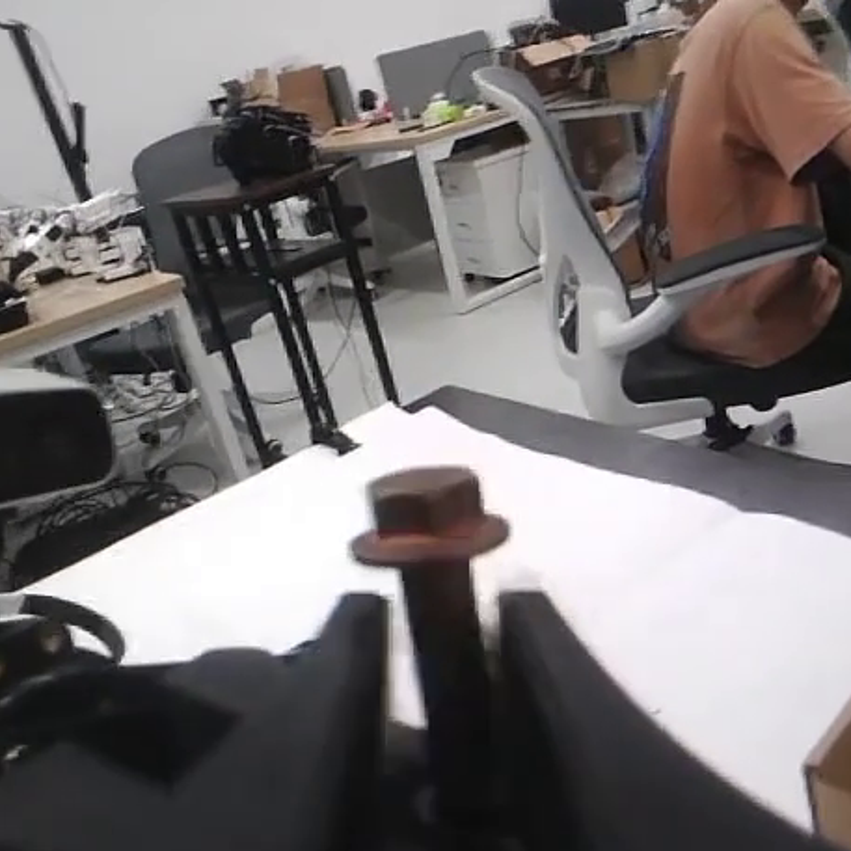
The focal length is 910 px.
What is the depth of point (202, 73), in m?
3.710
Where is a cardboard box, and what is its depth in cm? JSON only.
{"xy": [635, 73], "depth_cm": 306.2}
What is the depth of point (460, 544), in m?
0.110
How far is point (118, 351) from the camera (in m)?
2.501
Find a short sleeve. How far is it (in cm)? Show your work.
Location: (788, 103)
Endpoints: (736, 43), (825, 148)
Apparent span = sqrt((825 - 736)^2 + (148 - 43)^2) = 138 px
Real span: about 20.2 cm
Depth = focal length * real span / apparent span = 910 * 20.2 / 138 = 133.2 cm
